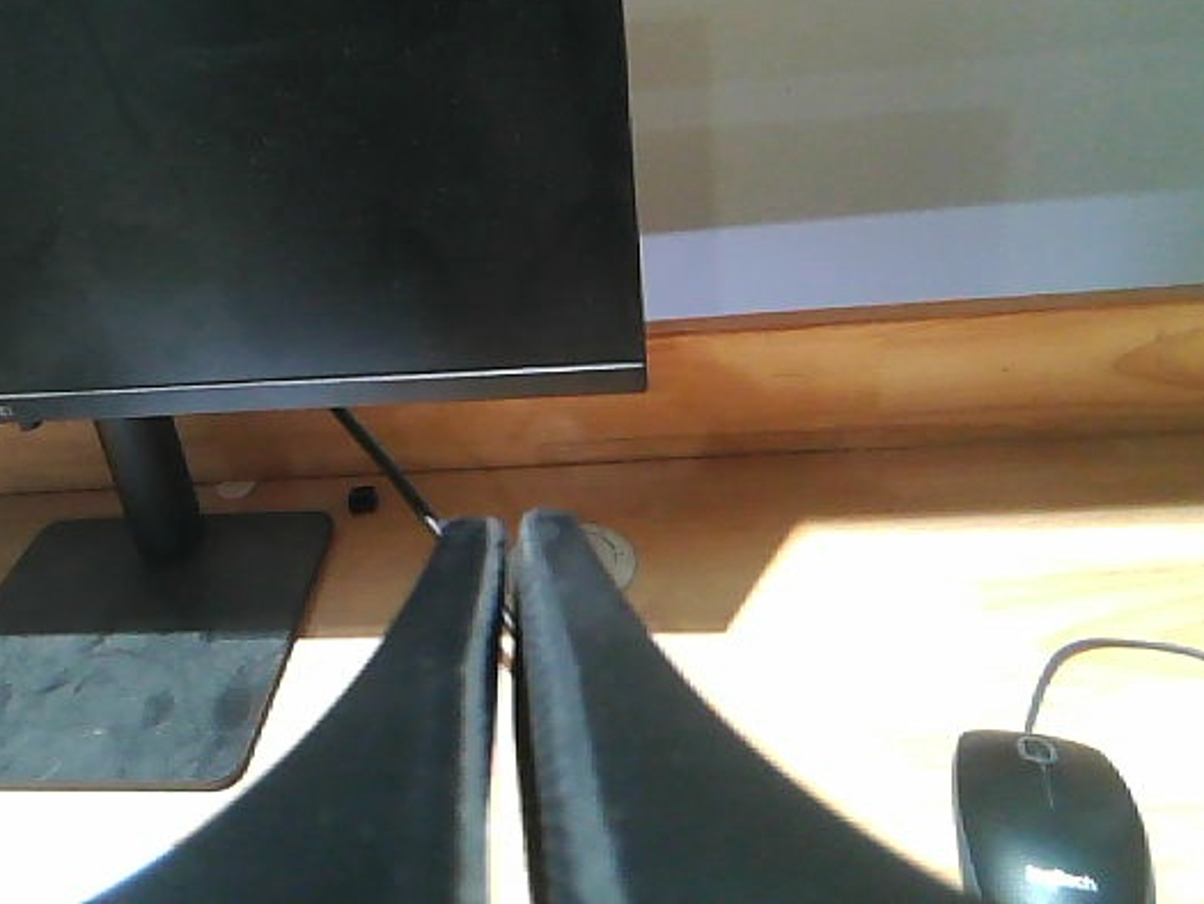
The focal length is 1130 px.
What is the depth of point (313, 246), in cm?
41.3
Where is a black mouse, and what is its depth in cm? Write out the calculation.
Position in the image: (1051, 834)
Opposite edges: (957, 816), (1140, 816)
Size in pixels = 1140 - 957 = 183 px
True size ≈ 5.9 cm
Distance = focal length × true size / size in pixels = 1130 × 5.9 / 183 = 36.4 cm
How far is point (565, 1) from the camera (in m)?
0.365
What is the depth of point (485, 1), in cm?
36.9
